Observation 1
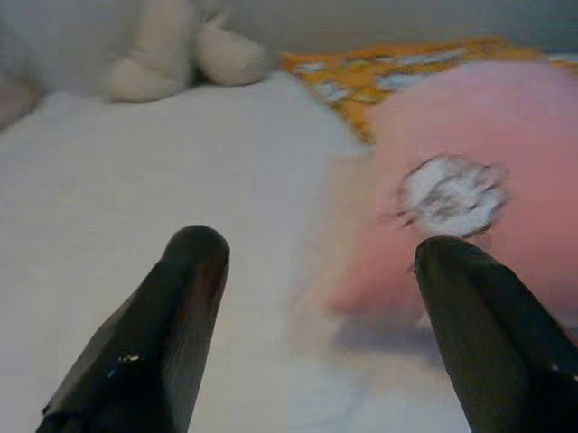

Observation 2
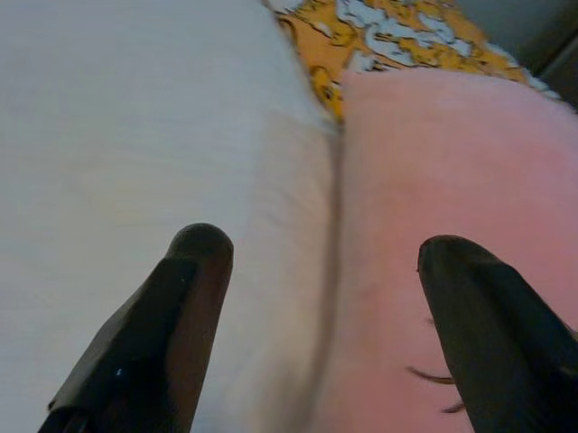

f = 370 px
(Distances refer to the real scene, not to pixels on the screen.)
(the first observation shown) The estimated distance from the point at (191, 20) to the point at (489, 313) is 1106 mm.
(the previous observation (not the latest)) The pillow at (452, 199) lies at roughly 275 mm from the camera.
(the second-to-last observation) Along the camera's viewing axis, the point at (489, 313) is 70 mm out.
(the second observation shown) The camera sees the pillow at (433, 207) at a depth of 235 mm.
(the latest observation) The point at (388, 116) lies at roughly 327 mm from the camera.
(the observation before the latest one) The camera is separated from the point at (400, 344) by 307 mm.
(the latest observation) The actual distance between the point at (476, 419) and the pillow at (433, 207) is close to 174 mm.
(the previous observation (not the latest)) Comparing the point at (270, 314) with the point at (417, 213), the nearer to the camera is the point at (417, 213).
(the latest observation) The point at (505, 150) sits 252 mm from the camera.
